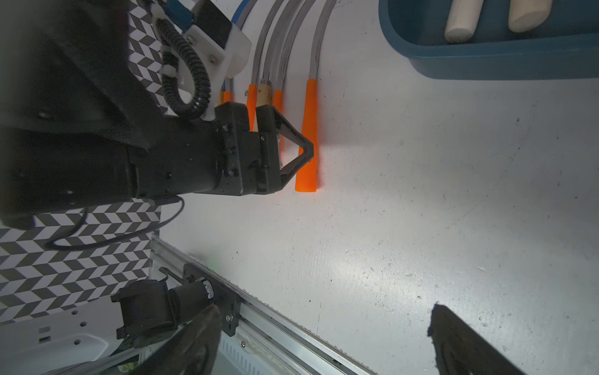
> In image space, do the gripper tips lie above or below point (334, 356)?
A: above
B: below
A
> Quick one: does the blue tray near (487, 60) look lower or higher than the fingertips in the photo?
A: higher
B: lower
A
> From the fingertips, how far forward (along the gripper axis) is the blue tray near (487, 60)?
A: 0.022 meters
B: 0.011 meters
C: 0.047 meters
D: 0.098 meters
D
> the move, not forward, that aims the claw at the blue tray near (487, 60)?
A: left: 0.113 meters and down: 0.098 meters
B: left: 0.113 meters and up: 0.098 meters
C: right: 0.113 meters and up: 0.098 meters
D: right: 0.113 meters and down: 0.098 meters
C
